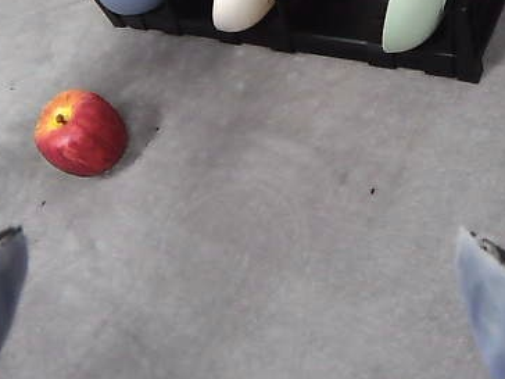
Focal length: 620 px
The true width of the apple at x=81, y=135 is 3.0 inches.
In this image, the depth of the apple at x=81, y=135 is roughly 20.2 inches.
